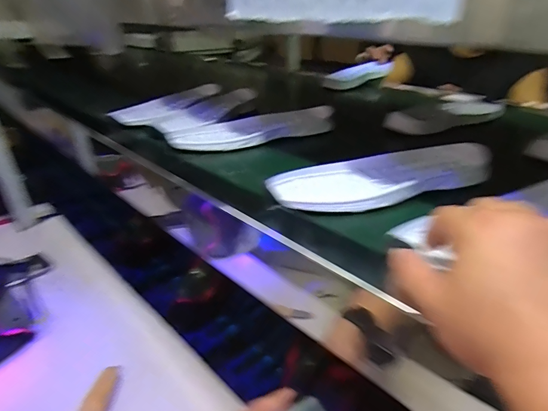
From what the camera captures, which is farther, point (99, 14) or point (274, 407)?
point (99, 14)

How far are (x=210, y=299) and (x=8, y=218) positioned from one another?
1.995ft

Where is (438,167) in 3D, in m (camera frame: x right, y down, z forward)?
(0.208, -0.048, 0.452)

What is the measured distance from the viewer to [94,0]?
2.751 feet

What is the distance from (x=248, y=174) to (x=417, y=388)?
1.086 feet

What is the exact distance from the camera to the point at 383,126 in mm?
626

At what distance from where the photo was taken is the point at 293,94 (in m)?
1.480

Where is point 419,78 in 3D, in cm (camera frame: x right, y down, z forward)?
(59.7, -51.8, 147.3)

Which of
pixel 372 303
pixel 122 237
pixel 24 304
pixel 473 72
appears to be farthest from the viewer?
pixel 473 72

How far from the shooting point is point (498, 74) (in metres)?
1.334

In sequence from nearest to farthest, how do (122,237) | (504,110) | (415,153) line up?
(415,153) < (504,110) < (122,237)

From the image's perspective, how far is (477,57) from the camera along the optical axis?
1341 millimetres

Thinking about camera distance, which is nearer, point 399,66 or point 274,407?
point 274,407

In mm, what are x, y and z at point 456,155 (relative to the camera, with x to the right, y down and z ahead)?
(232, -64, 455)

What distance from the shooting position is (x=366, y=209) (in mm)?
383

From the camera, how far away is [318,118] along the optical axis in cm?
62.3

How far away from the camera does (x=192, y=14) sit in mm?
1305

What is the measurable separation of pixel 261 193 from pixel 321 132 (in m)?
0.222

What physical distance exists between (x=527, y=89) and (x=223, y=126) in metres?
1.224

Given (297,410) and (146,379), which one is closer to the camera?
(297,410)

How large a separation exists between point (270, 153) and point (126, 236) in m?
0.545

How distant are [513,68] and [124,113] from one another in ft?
4.414

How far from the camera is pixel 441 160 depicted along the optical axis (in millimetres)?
455
